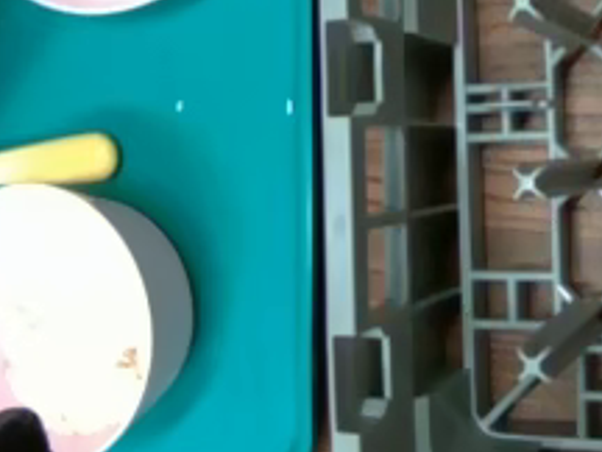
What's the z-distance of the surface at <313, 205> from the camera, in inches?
~15 in
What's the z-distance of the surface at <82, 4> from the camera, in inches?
~17 in
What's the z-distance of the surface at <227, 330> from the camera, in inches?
~16 in
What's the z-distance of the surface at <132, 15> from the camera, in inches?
~17 in
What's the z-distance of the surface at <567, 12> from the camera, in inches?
~11 in
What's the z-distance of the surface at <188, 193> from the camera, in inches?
~17 in
